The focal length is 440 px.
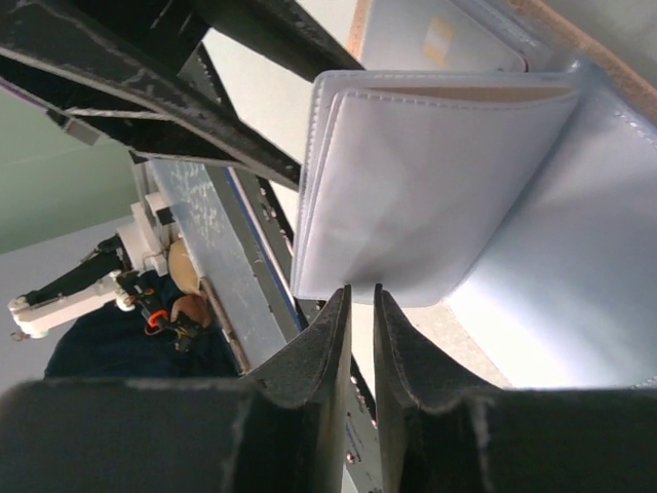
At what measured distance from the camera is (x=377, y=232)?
0.120 metres

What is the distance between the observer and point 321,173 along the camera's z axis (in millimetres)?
101

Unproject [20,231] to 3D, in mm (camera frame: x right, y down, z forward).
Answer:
(-1117, -54, 1697)

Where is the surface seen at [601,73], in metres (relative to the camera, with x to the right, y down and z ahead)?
(0.060, -0.038, 0.091)

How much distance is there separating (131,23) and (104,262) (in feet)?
3.406

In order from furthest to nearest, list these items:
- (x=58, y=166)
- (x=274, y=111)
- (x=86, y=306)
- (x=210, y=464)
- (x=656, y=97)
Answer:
(x=58, y=166) > (x=86, y=306) > (x=274, y=111) > (x=656, y=97) > (x=210, y=464)

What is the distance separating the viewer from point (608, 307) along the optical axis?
0.365 feet

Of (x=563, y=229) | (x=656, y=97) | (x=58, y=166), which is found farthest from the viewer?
(x=58, y=166)

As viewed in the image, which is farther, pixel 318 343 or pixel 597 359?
pixel 597 359

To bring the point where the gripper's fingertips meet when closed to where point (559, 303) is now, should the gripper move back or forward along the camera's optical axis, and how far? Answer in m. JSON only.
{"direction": "back", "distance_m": 0.024}

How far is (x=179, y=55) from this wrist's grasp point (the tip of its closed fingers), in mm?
100

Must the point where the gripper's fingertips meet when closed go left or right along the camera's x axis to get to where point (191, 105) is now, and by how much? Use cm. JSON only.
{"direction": "left", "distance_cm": 4.1}

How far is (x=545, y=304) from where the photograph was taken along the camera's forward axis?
0.130 m

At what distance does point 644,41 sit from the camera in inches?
3.26

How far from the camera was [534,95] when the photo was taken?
0.292 feet

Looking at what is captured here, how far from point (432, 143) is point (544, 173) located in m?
0.040

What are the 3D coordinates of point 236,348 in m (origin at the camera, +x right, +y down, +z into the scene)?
(-0.141, 0.158, 0.700)

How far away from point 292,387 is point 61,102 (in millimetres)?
113

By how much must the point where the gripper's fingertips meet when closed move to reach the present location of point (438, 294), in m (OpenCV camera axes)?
(0.029, 0.000, 0.008)

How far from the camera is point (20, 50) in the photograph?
0.307ft

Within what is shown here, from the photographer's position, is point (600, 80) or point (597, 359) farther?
point (597, 359)

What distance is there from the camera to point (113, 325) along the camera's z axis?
111.1cm

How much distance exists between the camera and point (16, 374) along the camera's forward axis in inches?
64.08

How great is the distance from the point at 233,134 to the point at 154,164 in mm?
734

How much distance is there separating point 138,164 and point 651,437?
0.889 meters

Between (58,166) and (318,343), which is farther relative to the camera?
(58,166)
